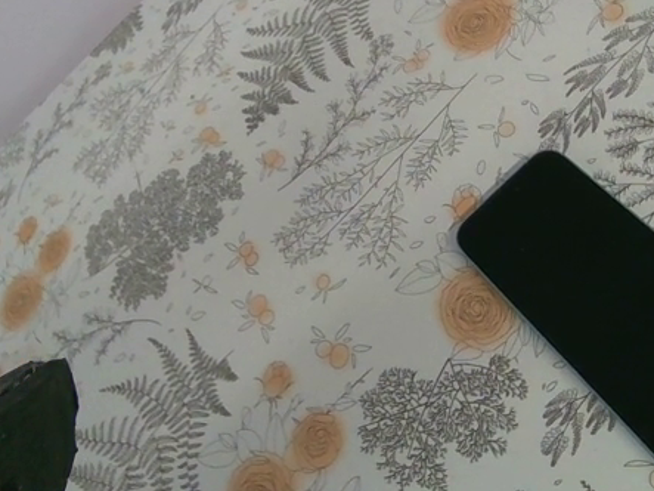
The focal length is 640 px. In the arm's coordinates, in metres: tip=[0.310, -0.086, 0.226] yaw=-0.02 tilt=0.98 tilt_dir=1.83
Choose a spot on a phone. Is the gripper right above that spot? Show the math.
Phone: pixel (623, 305)
Going straight down, the gripper lands at: (574, 463)
Offset right in the image ≈ 0.032 m
Offset up in the image ≈ 0.064 m
Image right, in the arm's axes = (cos(yaw), sin(yaw)) = (cos(-0.02), sin(-0.02)) = (1.000, -0.020)
Image up, in the arm's axes = (-sin(yaw), cos(yaw)) = (0.020, 1.000)
Move = offset right · image right + offset up · image up = 0.032 · (1.000, -0.020) + 0.064 · (0.020, 1.000) = (0.033, 0.063) m
New position = tip + move = (0.310, -0.086) + (0.033, 0.063) = (0.343, -0.023) m
Length of the move = √(0.033² + 0.063²) = 0.071 m
Lined up (within 0.02 m)? 0.071 ≥ 0.02, so no
